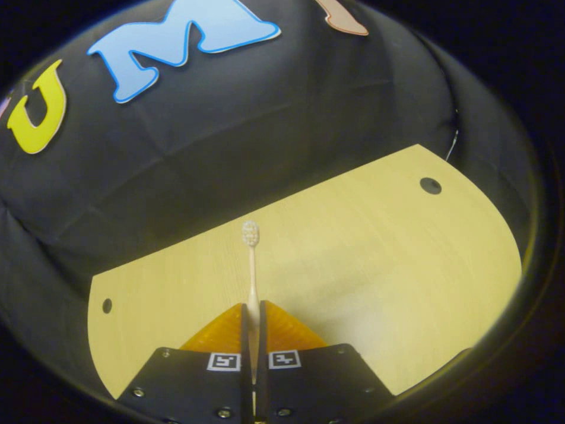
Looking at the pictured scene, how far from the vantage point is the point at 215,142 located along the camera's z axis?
1.141ft

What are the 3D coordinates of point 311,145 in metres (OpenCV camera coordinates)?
(0.072, -0.175, 0.420)

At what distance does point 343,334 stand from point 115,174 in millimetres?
578

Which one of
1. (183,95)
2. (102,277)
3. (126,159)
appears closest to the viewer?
(183,95)

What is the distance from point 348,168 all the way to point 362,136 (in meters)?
0.113

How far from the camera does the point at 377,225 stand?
0.329 metres

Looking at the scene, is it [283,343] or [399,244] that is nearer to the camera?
[283,343]

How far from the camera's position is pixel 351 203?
1.248 feet

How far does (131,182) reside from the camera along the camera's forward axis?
1.110 ft

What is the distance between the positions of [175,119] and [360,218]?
0.422 m

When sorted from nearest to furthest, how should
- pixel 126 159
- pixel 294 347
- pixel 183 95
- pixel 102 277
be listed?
pixel 294 347, pixel 183 95, pixel 126 159, pixel 102 277

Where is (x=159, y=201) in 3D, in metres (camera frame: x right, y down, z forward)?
(-0.301, -0.032, 0.397)

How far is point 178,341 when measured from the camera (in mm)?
229

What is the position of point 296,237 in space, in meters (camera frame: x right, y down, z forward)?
(0.027, 0.055, 0.354)

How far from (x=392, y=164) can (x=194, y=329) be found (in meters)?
0.609

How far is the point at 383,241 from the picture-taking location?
0.302 meters

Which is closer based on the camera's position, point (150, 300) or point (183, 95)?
point (183, 95)

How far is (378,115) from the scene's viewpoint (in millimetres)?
413

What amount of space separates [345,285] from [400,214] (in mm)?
196

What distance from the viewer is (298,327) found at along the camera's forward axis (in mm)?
99

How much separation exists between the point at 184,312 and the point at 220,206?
0.976 feet

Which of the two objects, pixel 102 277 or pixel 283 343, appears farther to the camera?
pixel 102 277

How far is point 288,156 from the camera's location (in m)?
0.423
